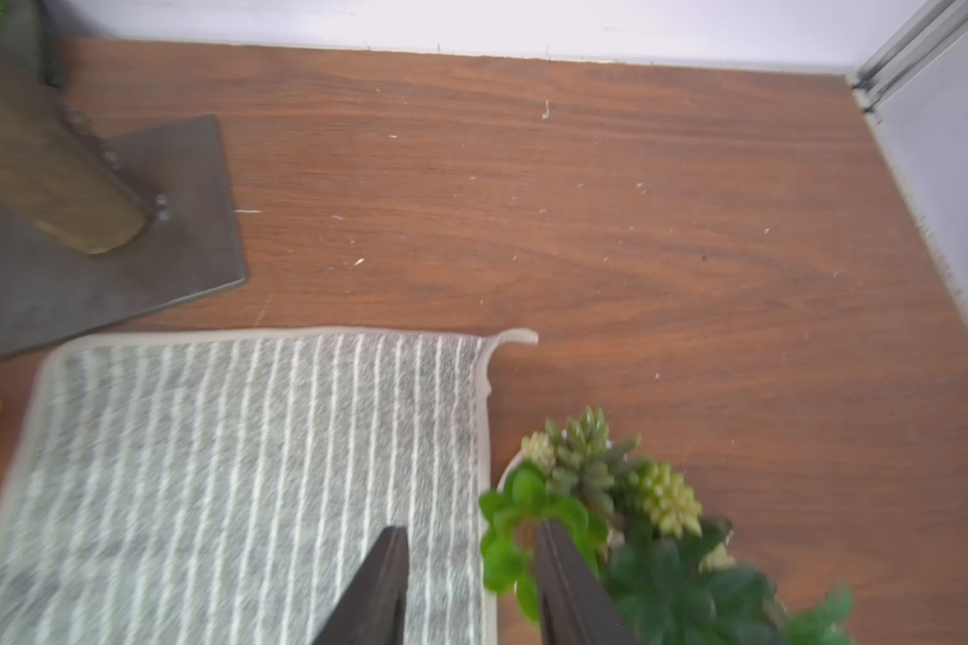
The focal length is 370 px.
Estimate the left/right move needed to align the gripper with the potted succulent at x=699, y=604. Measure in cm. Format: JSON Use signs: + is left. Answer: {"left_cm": -8.9}
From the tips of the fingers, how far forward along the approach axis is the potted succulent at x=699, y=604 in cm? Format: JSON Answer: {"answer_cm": 1.9}
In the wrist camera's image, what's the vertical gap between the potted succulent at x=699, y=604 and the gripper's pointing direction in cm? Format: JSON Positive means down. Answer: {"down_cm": 5.8}
